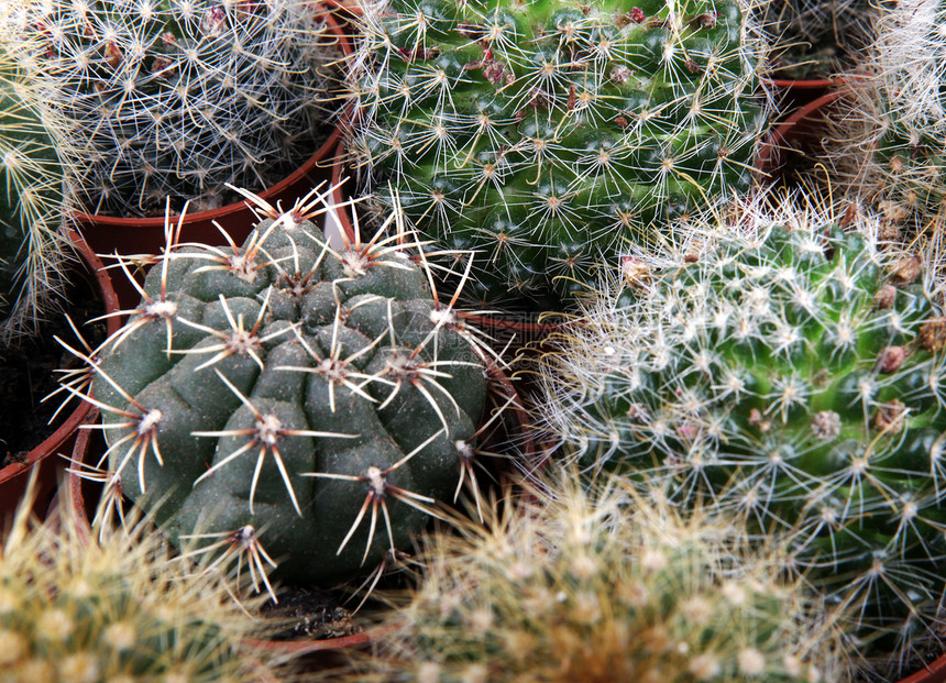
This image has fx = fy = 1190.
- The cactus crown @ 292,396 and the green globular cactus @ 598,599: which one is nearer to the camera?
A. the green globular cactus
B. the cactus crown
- A
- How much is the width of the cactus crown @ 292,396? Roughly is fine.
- 2 in
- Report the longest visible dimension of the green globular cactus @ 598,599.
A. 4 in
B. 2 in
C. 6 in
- B
